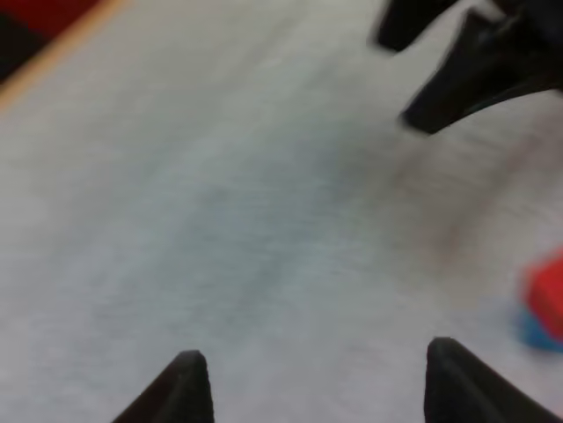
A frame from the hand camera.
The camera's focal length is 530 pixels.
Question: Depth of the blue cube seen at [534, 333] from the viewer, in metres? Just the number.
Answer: 0.388

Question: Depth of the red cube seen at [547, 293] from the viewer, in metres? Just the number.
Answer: 0.363

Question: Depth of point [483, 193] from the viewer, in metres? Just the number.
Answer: 0.465

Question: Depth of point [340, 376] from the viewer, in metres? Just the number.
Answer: 0.409

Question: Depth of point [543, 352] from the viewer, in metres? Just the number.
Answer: 0.391

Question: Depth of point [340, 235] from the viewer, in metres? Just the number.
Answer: 0.470

